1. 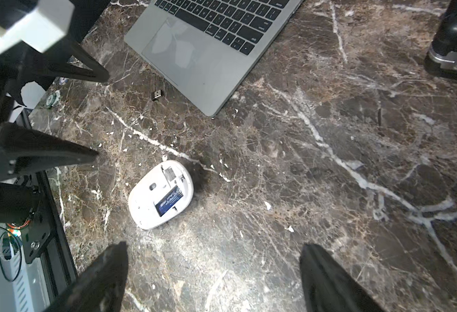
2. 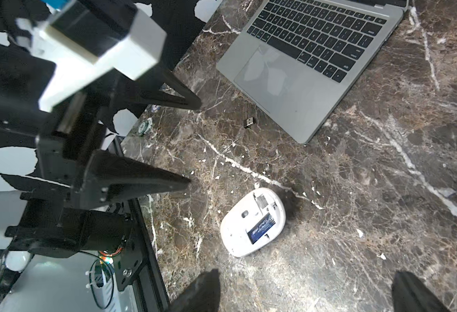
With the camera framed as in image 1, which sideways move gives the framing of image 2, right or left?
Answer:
left
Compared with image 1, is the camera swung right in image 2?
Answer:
no
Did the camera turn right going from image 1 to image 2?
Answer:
no
